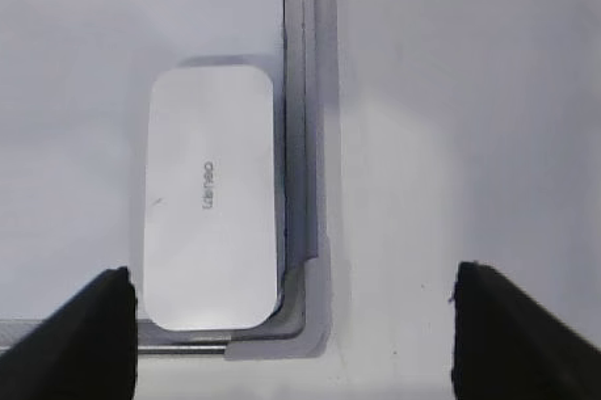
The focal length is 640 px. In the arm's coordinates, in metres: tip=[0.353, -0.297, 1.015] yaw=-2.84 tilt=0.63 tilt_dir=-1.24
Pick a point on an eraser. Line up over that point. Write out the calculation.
Eraser: at (213, 193)
Spot straight below the gripper: (292, 306)
Gap right in the image ≈ -0.036 m
Gap up in the image ≈ 0.052 m
Image right, in the arm's axes = (cos(yaw), sin(yaw)) = (cos(-2.84), sin(-2.84)) = (-0.955, -0.297)
Image up, in the arm's axes = (-sin(yaw), cos(yaw)) = (0.297, -0.955)
Move = gap right × image right + gap up × image up = -0.036 × (-0.955, -0.297) + 0.052 × (0.297, -0.955) = (0.050, -0.039) m
Goal = tip + move = (0.353, -0.297) + (0.050, -0.039) = (0.403, -0.336) m
Length of the move = √(0.050² + (-0.039)²) = 0.063 m
Lined up before the move (within 0.02 m)? 0.063 ≥ 0.02, so no
